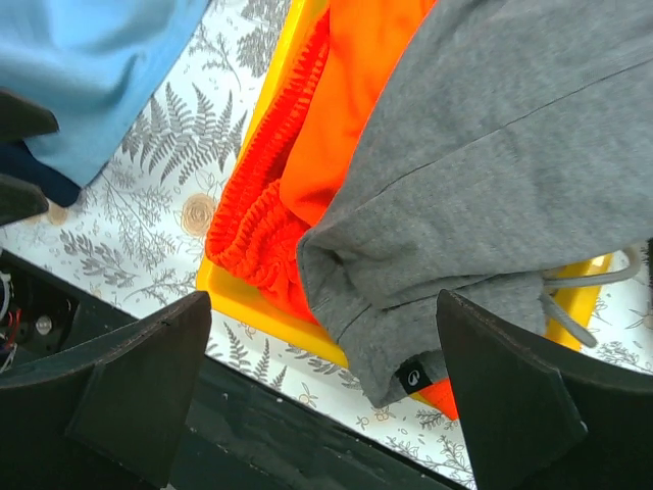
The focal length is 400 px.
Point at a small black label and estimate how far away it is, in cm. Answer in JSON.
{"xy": [411, 375], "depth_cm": 23.3}
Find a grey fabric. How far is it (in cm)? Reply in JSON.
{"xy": [502, 168], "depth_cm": 17.2}
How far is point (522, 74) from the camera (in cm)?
17.1
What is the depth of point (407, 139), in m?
0.197
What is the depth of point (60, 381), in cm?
6.8
